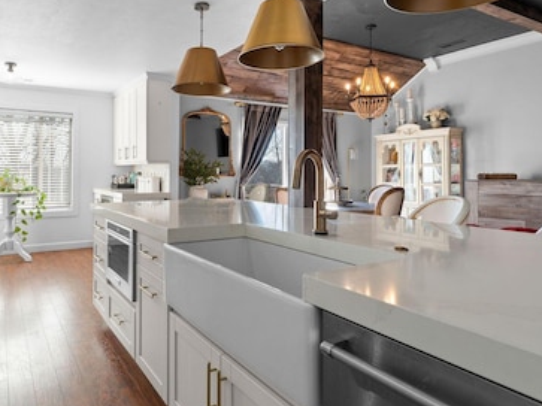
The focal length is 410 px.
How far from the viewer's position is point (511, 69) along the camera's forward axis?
224 inches

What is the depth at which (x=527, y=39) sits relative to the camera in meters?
5.52

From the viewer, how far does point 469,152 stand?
6147 millimetres

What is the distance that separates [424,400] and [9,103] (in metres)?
5.92

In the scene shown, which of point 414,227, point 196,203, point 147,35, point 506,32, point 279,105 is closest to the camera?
point 414,227

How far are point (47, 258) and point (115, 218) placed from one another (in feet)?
10.8

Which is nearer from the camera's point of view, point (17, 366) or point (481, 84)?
point (17, 366)

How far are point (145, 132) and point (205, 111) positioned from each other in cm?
171

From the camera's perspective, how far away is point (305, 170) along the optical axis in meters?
3.29

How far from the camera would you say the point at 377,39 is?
505 cm

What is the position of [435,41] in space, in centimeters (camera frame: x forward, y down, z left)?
(539, -202, -197)

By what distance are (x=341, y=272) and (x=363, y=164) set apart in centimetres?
779

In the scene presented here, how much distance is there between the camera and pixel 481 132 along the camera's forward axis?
602 centimetres

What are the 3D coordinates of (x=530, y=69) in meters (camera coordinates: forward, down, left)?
(5.55, -1.66, -3.08)

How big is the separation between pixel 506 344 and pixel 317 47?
1448 millimetres

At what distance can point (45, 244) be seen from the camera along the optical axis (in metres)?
5.40

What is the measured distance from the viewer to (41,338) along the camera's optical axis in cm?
267

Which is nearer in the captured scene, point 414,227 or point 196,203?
point 414,227

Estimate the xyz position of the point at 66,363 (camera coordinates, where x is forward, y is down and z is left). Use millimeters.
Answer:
(2366, 949, 1220)

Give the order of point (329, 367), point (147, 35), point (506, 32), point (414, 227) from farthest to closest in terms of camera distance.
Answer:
point (506, 32), point (147, 35), point (414, 227), point (329, 367)

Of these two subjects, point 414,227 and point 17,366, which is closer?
point 414,227

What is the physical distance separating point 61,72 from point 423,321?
4.98 meters

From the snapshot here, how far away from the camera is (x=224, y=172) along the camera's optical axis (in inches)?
262
